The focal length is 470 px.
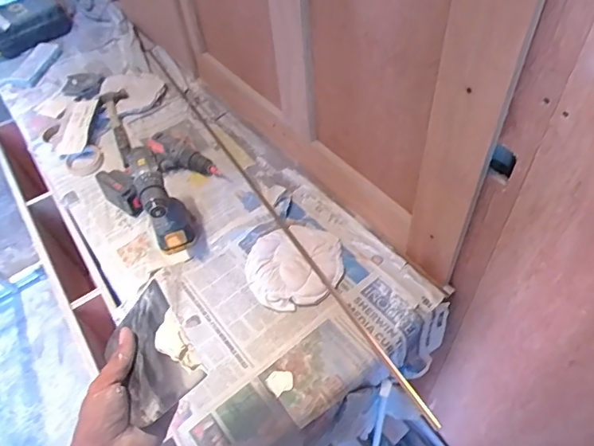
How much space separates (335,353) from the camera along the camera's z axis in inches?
33.71

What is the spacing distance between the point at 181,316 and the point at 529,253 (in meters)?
0.63

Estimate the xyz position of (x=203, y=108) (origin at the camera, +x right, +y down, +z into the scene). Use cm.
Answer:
(-27.0, -33.0, 135.7)

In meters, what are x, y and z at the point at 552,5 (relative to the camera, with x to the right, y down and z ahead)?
(0.265, -0.224, 0.486)

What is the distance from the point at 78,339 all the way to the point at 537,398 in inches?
58.58

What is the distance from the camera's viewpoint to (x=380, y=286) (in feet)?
3.06

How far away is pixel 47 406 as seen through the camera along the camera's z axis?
61.89 inches

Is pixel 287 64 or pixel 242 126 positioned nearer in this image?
pixel 287 64

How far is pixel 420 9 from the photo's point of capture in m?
0.64

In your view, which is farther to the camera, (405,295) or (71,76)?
(71,76)

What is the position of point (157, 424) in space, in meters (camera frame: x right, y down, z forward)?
(-0.144, 0.206, 0.482)

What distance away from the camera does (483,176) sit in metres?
0.69

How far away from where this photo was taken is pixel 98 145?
127.2cm

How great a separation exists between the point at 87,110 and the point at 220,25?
450mm

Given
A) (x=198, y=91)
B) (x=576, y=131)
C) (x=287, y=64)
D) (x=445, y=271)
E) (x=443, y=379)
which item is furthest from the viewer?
(x=198, y=91)

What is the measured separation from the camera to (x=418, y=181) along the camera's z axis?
2.645 ft

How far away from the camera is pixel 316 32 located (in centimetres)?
85.6

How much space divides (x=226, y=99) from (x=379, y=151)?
2.044 feet

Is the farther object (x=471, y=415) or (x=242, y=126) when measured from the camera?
(x=242, y=126)

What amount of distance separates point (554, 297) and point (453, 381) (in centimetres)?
48.7

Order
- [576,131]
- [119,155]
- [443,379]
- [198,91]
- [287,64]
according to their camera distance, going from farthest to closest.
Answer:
[198,91]
[119,155]
[443,379]
[287,64]
[576,131]

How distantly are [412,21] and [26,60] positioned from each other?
4.527ft

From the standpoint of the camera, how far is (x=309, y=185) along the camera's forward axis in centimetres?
110.8
